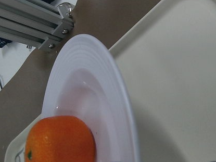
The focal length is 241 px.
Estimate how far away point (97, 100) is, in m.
0.21
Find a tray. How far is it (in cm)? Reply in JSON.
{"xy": [191, 78], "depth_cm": 23.8}
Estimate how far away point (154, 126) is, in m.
0.25
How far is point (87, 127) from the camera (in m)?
0.22
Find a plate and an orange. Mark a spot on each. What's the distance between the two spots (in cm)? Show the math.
Plate: pixel (91, 94), depth ≈ 21.6 cm
Orange: pixel (59, 144), depth ≈ 19.4 cm
Difference in the image plane ≈ 4.4 cm
Depth difference = 21.6 - 19.4 = 2.2 cm
Straight-line distance = √(difference in the image plane² + depth difference²) = √(4.4² + 2.2²) = 4.9 cm
